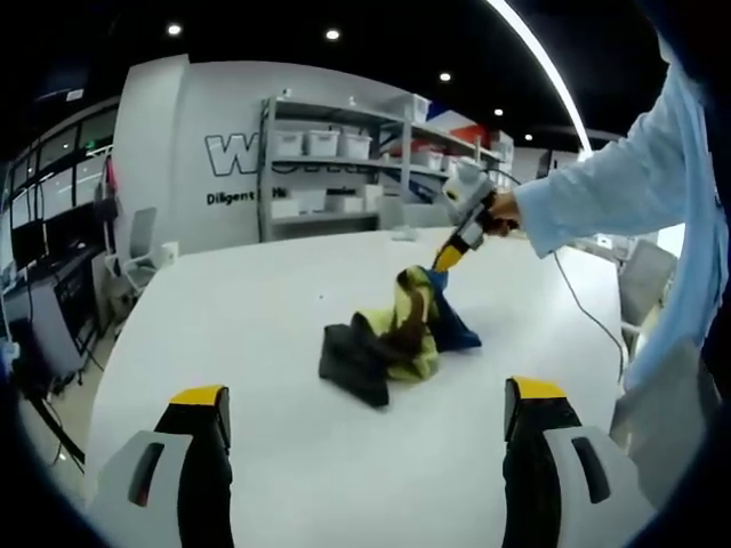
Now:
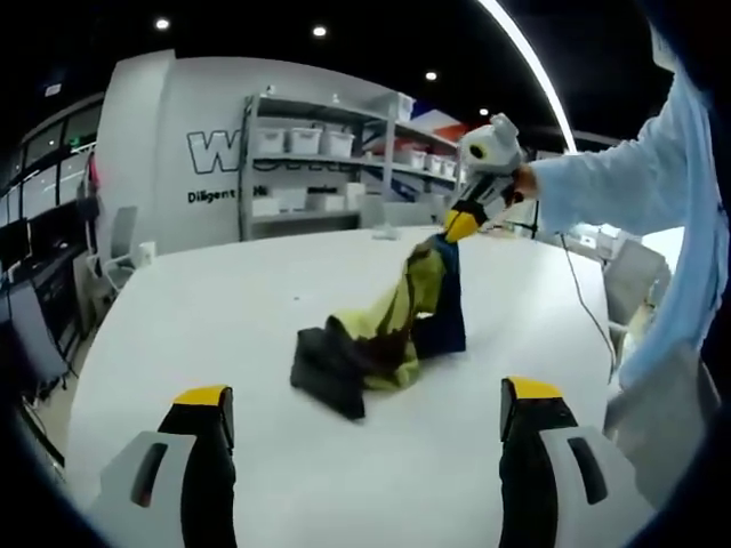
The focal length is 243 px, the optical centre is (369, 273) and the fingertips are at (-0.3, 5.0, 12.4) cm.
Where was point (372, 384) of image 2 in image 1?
[395, 375]
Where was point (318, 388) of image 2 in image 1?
[345, 380]
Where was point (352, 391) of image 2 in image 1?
[376, 382]
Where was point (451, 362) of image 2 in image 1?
[469, 356]
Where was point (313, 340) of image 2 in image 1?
[339, 336]
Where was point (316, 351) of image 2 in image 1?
[343, 346]
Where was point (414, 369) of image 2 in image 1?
[433, 361]
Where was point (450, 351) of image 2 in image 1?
[467, 345]
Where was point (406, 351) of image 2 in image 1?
[423, 344]
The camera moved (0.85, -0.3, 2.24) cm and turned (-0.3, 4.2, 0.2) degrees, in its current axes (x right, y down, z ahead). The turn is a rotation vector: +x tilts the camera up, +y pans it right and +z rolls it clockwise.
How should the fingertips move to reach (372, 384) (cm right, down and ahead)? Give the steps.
Same point in image 1: (395, 375)
Lens distortion: small
Corrected for the turn = (395, 375) rotated by (0.3, -4.2, -0.2) degrees = (377, 373)
Shift in y = 373 - 384 = -11 px
Pixels from centre = 373 - 273 = 100 px
Depth = (focal length · move down - pixels from centre · move ahead) / shift = (243 · (-0.3) - 100 · 2.24) / (-11) = (-72.9 - 224) / (-11) = -296.9 / (-11) = 27.0 cm
Right of the camera ≈ 0.4 cm
Down from the camera ≈ 13.3 cm
From the fingertips = (right, down, depth) - fingertips = (0.4, 13.3, 27.0) - (-0.3, 5.0, 12.4) = (0.7, 8.3, 14.6) cm
Would the fingertips close on that exact spot? no
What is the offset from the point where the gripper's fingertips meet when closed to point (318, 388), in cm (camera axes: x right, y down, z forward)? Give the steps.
Same point in image 1: (345, 380)
Lens distortion: small
Corrected for the turn = (345, 380) rotated by (0.3, -4.2, -0.2) degrees = (327, 380)
Shift in x = 327 - 318 = 9 px, too small to triangulate
Depth by eye ≈ 25.2 cm
Right of the camera ≈ -5.9 cm
Down from the camera ≈ 13.3 cm
From the fingertips = (right, down, depth) - fingertips = (-5.9, 13.3, 25.2) - (-0.3, 5.0, 12.4) = (-5.6, 8.3, 12.8) cm
Would the fingertips close on that exact spot? no
